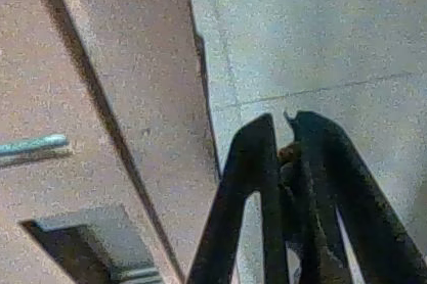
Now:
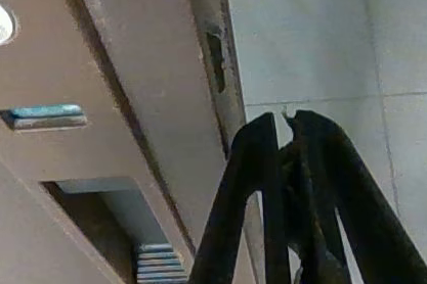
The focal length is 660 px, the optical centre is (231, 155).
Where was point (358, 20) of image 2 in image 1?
[212, 30]
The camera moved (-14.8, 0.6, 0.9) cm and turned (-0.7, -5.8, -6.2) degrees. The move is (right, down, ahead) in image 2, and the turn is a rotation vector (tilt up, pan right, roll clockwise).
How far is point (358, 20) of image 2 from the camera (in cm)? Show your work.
In image 1: (212, 30)
Lens distortion: small
Without the rotation = (212, 30) rotated by (0.7, 5.8, 6.2) degrees = (293, 24)
Parallax in x = 293 - 358 = -65 px
Pixels from centre = 293 - 231 = 62 px
Depth = (focal length * move right - pixels from centre * move ahead) / parallax = (660 * (-14.8) - 62 * 0.9) / (-65) = (-9768 - 55.8) / (-65) = -9823.8 / (-65) = 151.1 cm
